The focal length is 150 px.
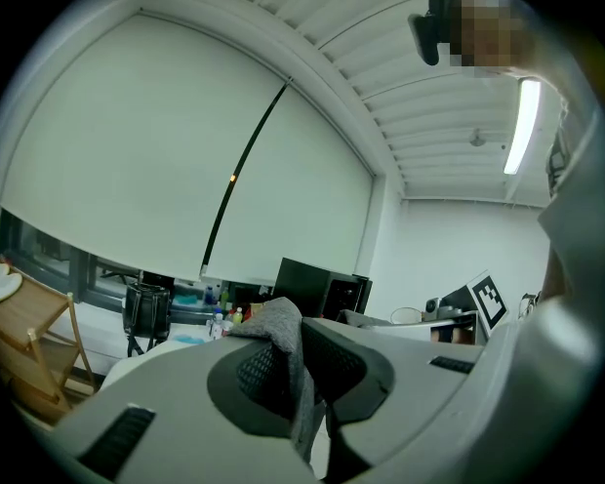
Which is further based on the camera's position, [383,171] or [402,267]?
[402,267]

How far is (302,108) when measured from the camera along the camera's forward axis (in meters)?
1.075

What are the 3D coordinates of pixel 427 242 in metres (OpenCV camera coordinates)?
(2.248, 0.000, 2.187)

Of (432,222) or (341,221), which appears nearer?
(341,221)

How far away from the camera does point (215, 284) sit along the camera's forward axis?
1.177m

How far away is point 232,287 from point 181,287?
0.482 meters

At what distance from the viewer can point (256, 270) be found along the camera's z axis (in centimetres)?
99.5

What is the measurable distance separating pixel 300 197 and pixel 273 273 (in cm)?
64.1

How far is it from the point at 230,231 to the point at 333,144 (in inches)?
52.69

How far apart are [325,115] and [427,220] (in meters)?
2.489

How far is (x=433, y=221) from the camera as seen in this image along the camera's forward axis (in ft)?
7.173

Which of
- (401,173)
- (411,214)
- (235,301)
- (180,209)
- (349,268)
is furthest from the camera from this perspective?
(411,214)

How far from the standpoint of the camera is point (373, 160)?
1755mm

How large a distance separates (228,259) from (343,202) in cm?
129.0

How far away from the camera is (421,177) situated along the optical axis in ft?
6.749

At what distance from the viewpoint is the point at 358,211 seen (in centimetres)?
181.9

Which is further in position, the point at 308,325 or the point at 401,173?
the point at 401,173

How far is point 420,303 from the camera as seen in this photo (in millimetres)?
2024

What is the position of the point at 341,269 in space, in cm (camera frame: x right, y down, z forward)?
(45.5, 32.8, 169.0)

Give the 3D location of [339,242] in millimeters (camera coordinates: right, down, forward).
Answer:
(404, 5, 1599)

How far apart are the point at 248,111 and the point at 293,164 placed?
513 millimetres

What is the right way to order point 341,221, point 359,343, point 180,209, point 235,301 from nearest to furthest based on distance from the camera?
point 359,343
point 180,209
point 235,301
point 341,221

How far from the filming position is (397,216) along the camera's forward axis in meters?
2.465
